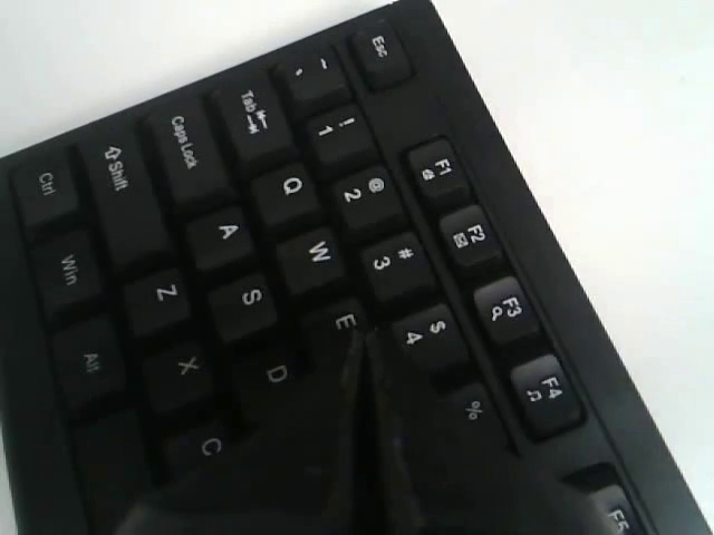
- gripper tip distance to the keyboard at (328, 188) (cm): 5.3
